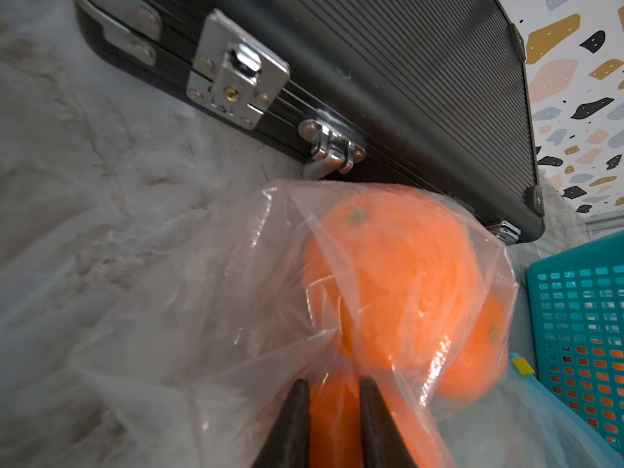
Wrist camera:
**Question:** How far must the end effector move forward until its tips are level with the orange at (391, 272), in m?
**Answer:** I'd say 0.013 m.

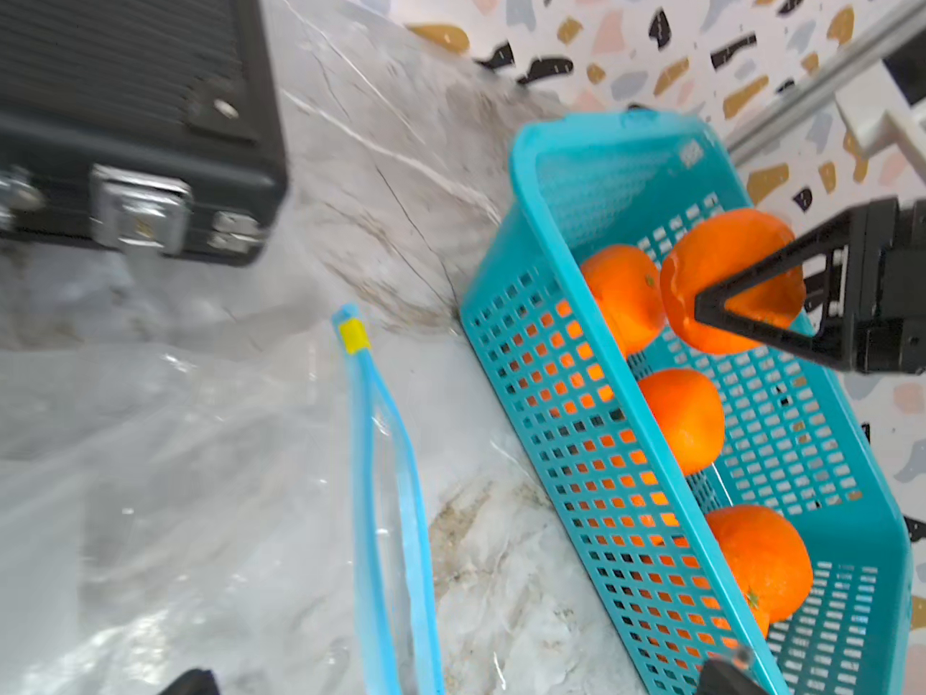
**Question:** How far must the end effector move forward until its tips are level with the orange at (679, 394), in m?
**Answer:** I'd say 0.224 m.

